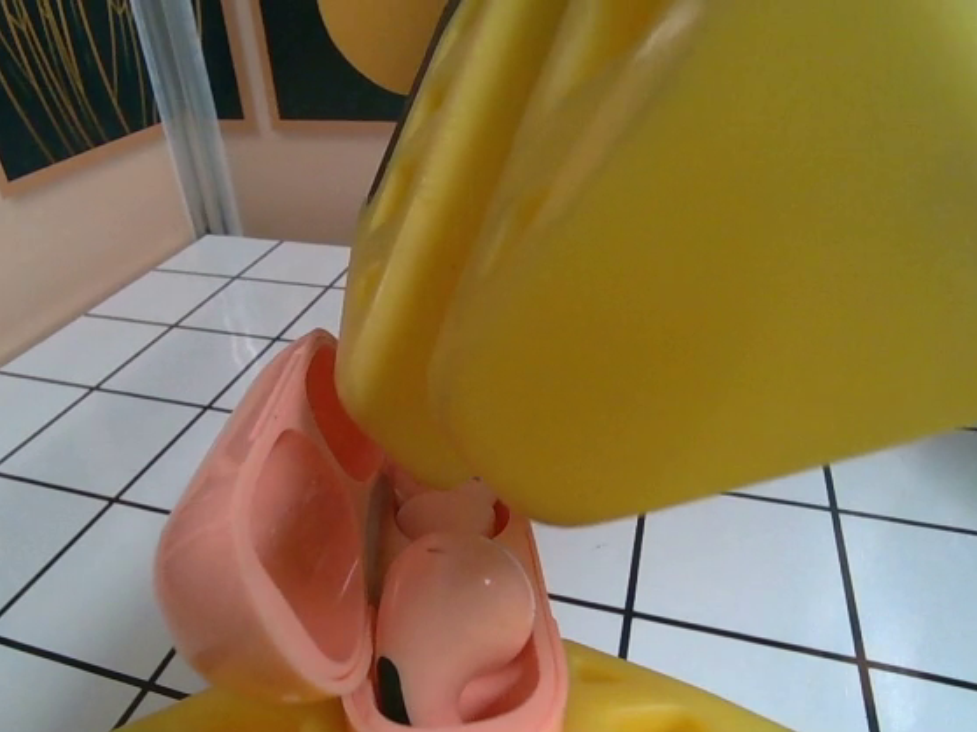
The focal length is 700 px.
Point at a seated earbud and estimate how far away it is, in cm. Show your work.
Position in the image: (454, 622)
Edge pixels: (377, 629), (531, 629)
Apparent span = 531 − 377 = 154 px
Physical span ≈ 1.5 cm
Depth = focal length × physical span / apparent span = 700 × 1.5 / 154 = 6.8 cm
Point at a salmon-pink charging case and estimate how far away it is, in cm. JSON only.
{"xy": [260, 552], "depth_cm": 5.6}
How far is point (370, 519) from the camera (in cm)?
8.0
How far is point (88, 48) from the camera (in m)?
0.638
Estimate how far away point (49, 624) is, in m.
0.340
